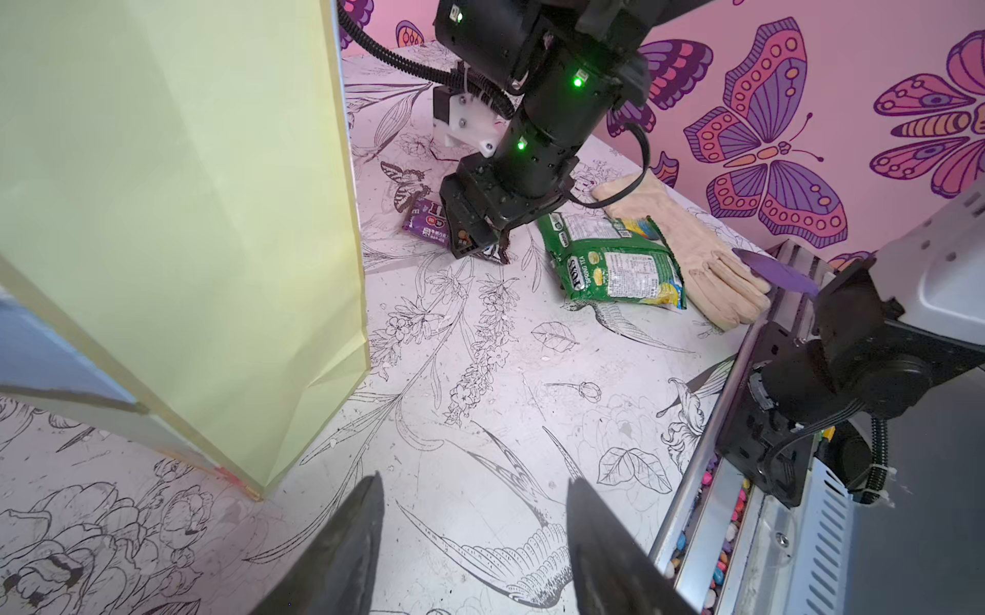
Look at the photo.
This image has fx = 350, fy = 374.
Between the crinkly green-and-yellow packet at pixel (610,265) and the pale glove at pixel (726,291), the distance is 176 mm.
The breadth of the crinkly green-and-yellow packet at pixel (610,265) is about 144 mm.
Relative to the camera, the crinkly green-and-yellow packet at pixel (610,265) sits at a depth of 376 mm.
